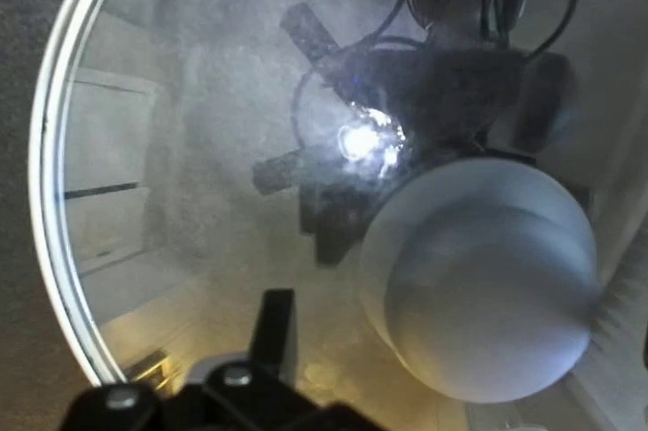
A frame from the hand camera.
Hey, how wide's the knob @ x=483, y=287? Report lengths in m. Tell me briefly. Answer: It measures about 0.058 m.
